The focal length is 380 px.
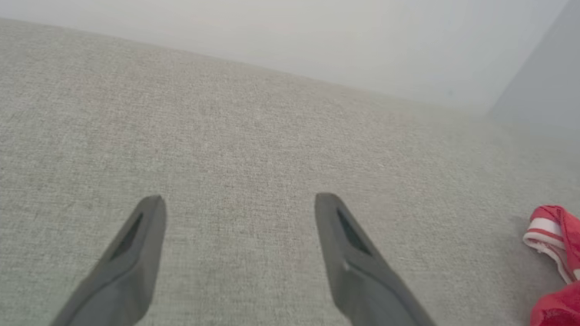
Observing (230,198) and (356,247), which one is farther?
(230,198)

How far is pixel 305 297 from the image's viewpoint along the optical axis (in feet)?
0.605

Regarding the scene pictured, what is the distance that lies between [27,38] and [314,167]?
11.33 inches

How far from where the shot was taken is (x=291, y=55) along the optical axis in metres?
0.619

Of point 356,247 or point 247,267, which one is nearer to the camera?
point 356,247

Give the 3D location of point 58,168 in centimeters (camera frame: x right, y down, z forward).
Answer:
(-13.0, 0.3, 19.9)

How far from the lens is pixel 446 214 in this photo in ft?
0.891

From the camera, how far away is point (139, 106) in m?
0.266

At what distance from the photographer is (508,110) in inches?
30.45

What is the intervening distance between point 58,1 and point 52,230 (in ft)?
1.569

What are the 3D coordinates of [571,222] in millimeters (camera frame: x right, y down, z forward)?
(192, 41, 268)

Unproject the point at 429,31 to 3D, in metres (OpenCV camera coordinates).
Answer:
(0.230, -0.217, 0.641)

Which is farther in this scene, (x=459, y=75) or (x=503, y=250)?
(x=459, y=75)

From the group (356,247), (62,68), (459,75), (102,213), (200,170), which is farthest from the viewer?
(459,75)

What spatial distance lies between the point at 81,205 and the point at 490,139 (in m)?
0.396

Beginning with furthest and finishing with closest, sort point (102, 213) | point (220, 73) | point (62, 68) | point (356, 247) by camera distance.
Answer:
point (220, 73) → point (62, 68) → point (102, 213) → point (356, 247)

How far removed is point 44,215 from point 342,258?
0.161 m

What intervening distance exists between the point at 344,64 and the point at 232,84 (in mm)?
348

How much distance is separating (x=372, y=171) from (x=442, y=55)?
1.561 ft

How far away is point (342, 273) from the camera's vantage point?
0.270 feet

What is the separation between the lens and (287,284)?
187mm

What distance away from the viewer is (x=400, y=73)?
2.222ft

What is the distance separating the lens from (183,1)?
0.538m
